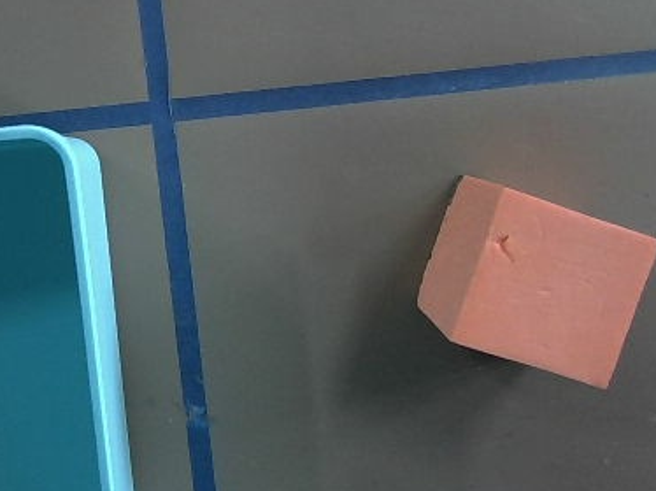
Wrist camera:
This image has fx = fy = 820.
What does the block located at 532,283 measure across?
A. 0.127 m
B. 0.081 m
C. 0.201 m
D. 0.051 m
B
